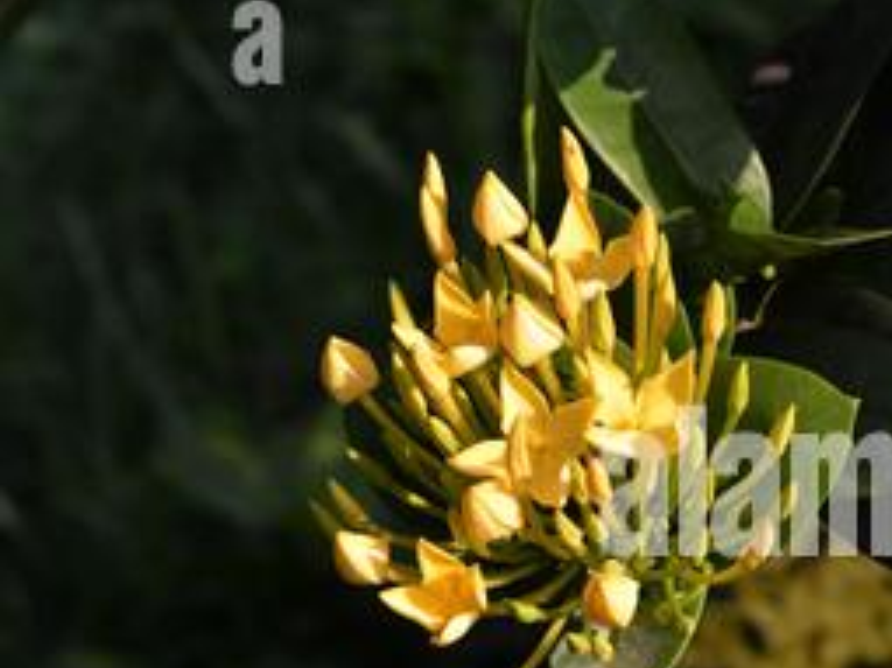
- longest side of the flower bud @ (x=435, y=215) (cm): 1.7
